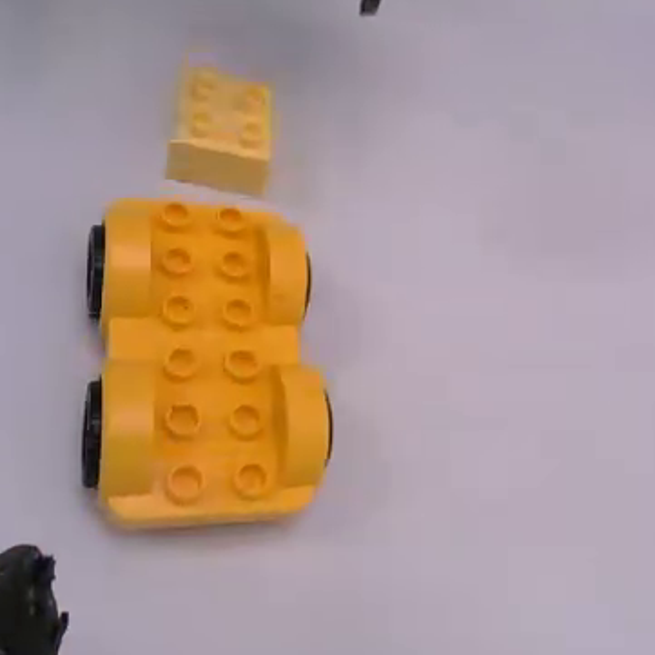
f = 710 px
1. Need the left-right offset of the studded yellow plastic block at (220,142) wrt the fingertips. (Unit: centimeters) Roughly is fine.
6 centimeters left
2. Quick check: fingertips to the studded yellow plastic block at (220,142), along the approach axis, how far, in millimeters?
167 millimeters
